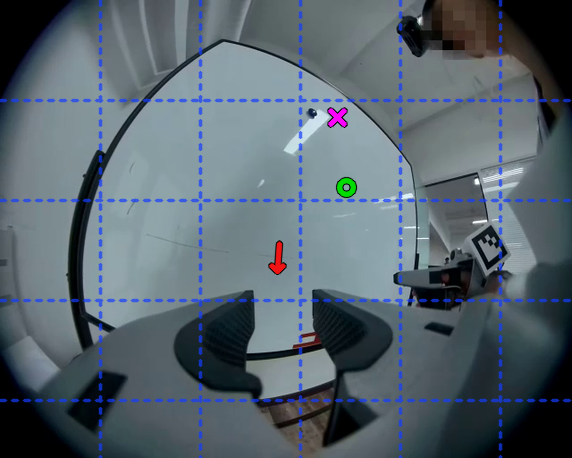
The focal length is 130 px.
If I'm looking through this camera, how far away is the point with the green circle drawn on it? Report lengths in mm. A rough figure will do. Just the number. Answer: 347
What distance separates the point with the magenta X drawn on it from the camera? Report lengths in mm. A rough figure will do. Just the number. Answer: 371
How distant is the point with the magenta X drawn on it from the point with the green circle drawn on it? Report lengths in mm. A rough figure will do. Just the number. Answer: 266
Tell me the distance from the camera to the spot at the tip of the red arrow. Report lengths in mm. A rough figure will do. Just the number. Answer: 254
